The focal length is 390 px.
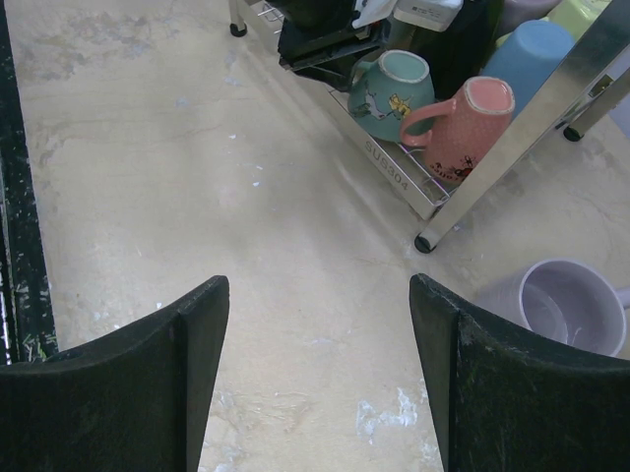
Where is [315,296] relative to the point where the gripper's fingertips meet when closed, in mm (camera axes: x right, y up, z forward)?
(-5, -40, 244)

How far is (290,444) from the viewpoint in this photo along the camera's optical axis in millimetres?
341

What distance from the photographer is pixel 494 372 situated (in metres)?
0.08

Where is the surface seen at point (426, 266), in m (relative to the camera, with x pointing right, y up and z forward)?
(0.112, -0.028, 0.412)

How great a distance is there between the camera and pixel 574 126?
0.48 meters

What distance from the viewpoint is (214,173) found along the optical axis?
441mm

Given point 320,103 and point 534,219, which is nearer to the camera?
point 534,219

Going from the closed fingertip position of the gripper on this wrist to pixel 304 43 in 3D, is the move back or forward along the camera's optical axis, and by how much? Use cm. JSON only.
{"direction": "forward", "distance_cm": 16.3}

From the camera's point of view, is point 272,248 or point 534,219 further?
point 534,219

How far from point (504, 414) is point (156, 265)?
383 millimetres

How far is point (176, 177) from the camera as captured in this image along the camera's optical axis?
437 millimetres

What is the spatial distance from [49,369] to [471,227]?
43.0cm

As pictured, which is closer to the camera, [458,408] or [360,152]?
[458,408]

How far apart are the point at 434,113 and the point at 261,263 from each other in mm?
222

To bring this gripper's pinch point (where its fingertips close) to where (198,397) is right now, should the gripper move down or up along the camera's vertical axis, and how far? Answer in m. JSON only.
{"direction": "down", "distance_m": 0.030}

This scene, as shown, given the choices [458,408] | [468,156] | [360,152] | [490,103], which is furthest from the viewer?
[360,152]

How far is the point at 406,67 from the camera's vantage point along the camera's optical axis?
0.37m

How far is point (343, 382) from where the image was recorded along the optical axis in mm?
363

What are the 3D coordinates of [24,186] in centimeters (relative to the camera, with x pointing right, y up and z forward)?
(-33.1, 6.1, 42.5)

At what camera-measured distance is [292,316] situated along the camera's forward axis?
384mm

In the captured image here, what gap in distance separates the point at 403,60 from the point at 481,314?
33.9cm

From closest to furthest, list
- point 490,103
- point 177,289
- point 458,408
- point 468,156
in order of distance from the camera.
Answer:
point 458,408 → point 490,103 → point 468,156 → point 177,289

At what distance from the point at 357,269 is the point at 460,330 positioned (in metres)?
0.31

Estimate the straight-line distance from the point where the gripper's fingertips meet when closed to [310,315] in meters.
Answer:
0.24

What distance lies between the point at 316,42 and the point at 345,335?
0.26 m

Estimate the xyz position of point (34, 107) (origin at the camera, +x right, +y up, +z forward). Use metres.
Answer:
(-0.349, 0.162, 0.464)

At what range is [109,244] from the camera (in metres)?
0.40
